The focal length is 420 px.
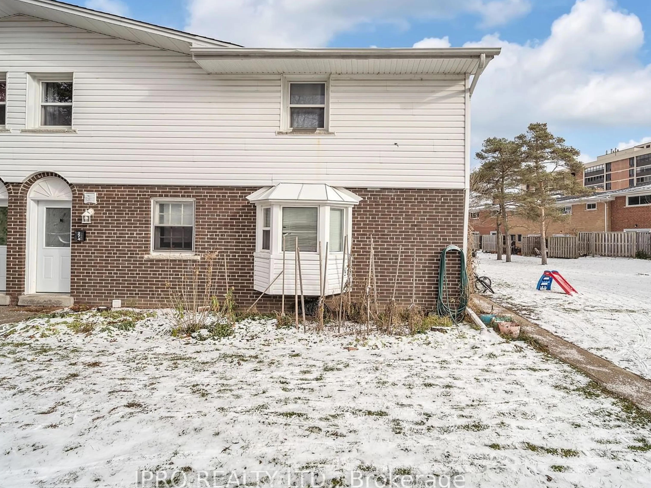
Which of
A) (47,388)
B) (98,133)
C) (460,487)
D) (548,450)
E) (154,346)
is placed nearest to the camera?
(460,487)

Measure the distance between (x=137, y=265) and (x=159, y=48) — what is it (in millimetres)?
4687

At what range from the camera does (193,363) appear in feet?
18.1

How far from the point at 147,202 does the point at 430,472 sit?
7631mm

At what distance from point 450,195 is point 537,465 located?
20.1 feet

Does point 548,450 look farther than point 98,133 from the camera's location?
No

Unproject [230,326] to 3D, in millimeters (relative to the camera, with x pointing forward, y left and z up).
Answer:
(7457, 1719, -1495)

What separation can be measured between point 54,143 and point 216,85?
147 inches

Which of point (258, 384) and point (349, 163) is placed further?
point (349, 163)

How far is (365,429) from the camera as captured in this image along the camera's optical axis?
3786 millimetres

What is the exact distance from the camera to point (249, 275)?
8.66 m

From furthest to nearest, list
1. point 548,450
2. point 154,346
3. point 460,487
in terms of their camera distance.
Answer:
point 154,346 → point 548,450 → point 460,487

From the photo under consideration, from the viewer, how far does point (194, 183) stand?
28.4 feet

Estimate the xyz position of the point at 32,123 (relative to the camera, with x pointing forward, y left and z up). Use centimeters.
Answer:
(872, 643, 265)

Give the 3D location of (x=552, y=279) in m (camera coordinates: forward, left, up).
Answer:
(13.82, -7.24, -1.13)

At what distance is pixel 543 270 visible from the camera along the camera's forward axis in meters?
19.9

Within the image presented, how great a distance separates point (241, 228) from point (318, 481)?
6267 mm

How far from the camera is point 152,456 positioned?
126 inches

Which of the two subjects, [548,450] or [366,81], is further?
[366,81]

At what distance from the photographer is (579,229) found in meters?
33.5

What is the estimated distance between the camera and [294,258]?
808 centimetres

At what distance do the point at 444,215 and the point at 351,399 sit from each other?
5.28 metres

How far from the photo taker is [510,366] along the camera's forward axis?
5804 millimetres
